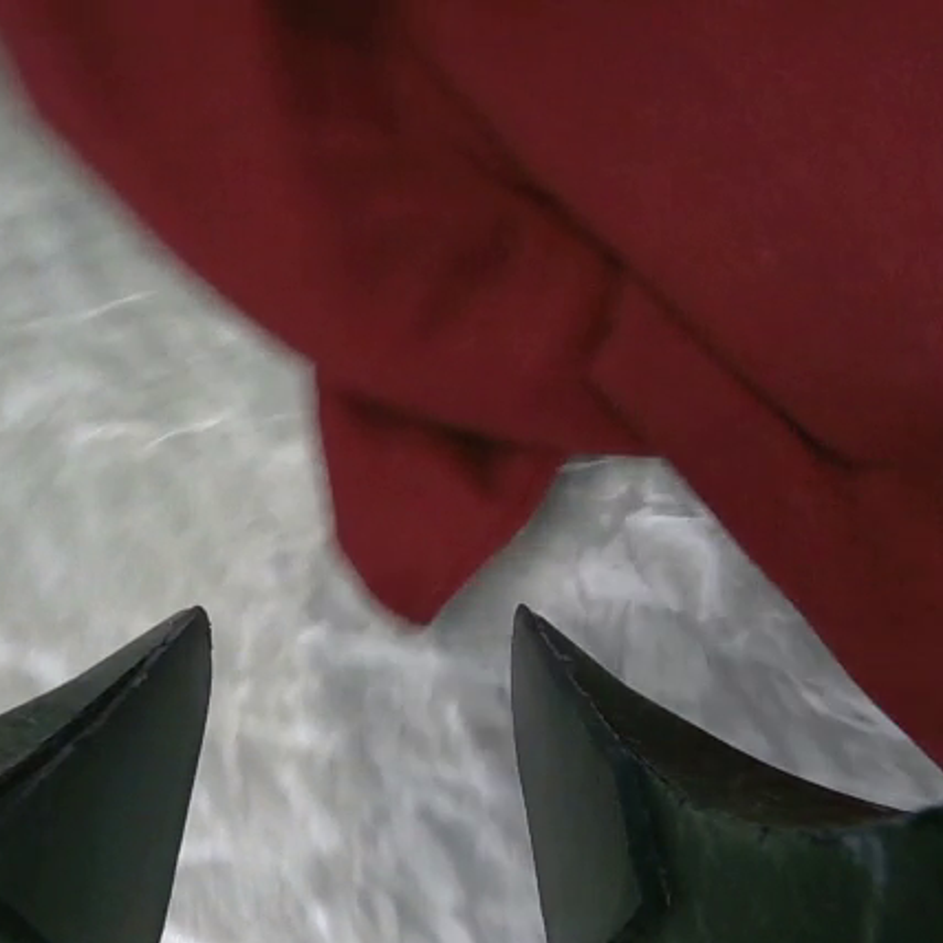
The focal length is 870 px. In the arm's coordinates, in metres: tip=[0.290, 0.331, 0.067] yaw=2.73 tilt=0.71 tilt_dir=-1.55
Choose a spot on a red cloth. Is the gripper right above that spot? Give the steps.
Red cloth: pixel (750, 241)
Spot straight below the gripper: (413, 582)
Offset right in the image: about 0.058 m
Offset up in the image: about 0.064 m
Image right, in the arm's axes = (cos(yaw), sin(yaw)) = (cos(2.73), sin(2.73)) = (-0.916, 0.400)
Image up, in the arm's axes = (-sin(yaw), cos(yaw)) = (-0.400, -0.916)
Move = offset right * image right + offset up * image up = 0.058 * (-0.916, 0.400) + 0.064 * (-0.400, -0.916) = (-0.079, -0.035) m
Goal = tip + move = (0.290, 0.331) + (-0.079, -0.035) = (0.211, 0.296) m
Length of the move = sqrt((-0.079)^2 + (-0.035)^2) = 0.086 m
Lined up (within 0.02 m)? 0.086 >= 0.02, so no
